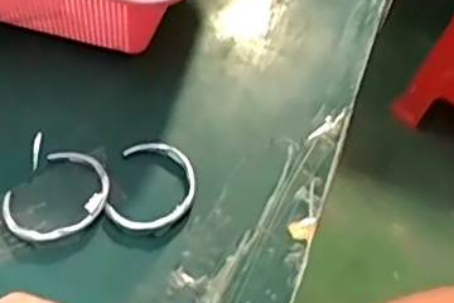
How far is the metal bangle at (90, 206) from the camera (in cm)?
42.5
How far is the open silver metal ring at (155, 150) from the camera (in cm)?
43.7
